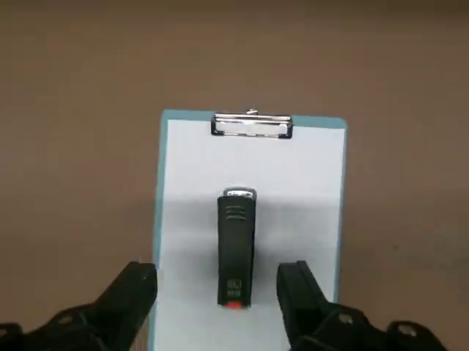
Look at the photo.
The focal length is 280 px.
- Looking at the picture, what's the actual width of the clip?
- 3.0 cm.
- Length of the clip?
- 9.5 cm.
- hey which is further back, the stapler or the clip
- The clip.
